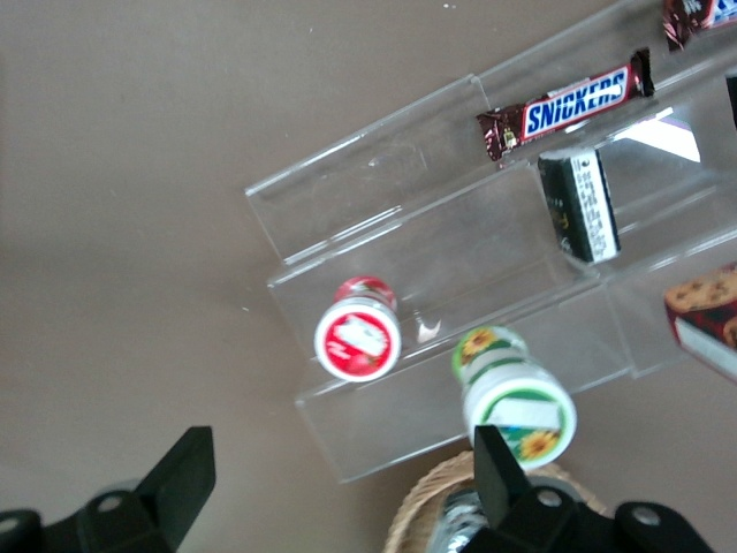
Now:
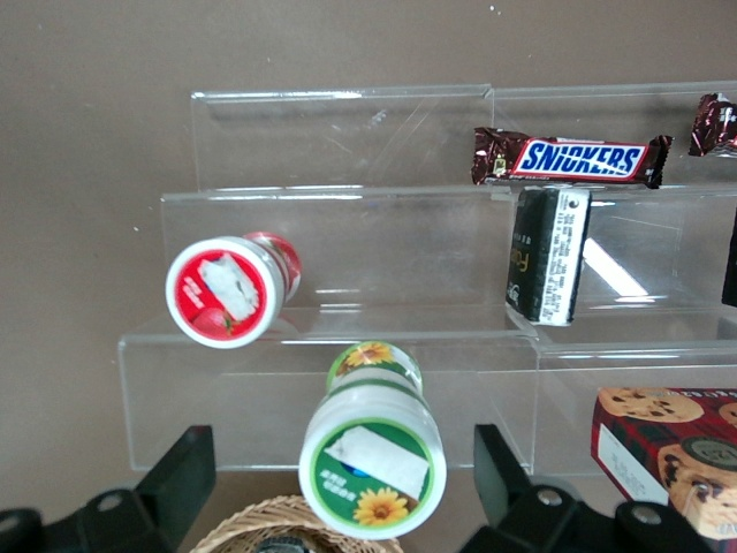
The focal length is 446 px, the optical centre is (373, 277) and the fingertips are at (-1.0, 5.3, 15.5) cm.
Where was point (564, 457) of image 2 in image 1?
[657, 352]
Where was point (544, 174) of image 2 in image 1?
[549, 129]
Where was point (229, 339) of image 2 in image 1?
[376, 370]
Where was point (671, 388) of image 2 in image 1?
[724, 266]
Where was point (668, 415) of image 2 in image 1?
[724, 294]
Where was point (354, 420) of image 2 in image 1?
[496, 397]
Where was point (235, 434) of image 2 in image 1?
[403, 433]
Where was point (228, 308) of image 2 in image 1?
[367, 350]
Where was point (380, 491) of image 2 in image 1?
[533, 433]
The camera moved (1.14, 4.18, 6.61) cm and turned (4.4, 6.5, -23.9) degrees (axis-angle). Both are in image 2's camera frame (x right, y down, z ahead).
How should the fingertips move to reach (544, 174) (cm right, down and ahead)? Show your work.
In image 1: (549, 129)
Lens distortion: small
With the camera's turn undone = (549, 129) rotated by (-4.4, -6.5, 23.9) degrees = (527, 239)
Disparity in y = 239 − 174 = 65 px
Pixels from centre = 239 − 277 = -38 px
Depth = (focal length × move down − pixels from centre × move ahead) ÷ disparity = (446 × 4.18 − (-38) × 6.61) ÷ 65 = (1864.28 − (-251.18)) ÷ 65 = 2115.46 ÷ 65 = 32.5 cm
Right of the camera = (x − centre x) × depth ÷ focal length = (544 − 373) × 32.5 ÷ 446 = 12.5 cm
Down from the camera = (y − centre y) × depth ÷ focal length = (174 − 277) × 32.5 ÷ 446 = -7.5 cm
From the fingertips = (right, down, depth) − fingertips = (12.5, -7.5, 32.5) − (-1.0, 5.3, 15.5) = (13.5, -12.8, 17.0) cm
Between the fingers? no
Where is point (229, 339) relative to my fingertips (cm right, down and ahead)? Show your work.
In image 1: (376, 370)
Lens distortion: small
With the camera's turn undone = (376, 370) rotated by (-4.4, -6.5, 23.9) degrees = (280, 389)
Disparity in x = 280 − 229 = 51 px
Pixels from centre = 280 − 373 = -93 px
Depth = (focal length × move right − pixels from centre × move ahead) ÷ disparity = (446 × 1.14 − (-93) × 6.61) ÷ 51 = (508.44 − (-614.73)) ÷ 51 = 1123.17 ÷ 51 = 22.0 cm
Right of the camera = (x − centre x) × depth ÷ focal length = (229 − 373) × 22.0 ÷ 446 = -7.1 cm
Down from the camera = (y − centre y) × depth ÷ focal length = (339 − 277) × 22.0 ÷ 446 = 3.1 cm
From the fingertips = (right, down, depth) − fingertips = (-7.1, 3.1, 22.0) − (-1.0, 5.3, 15.5) = (-6.1, -2.2, 6.5) cm
Between the fingers? no
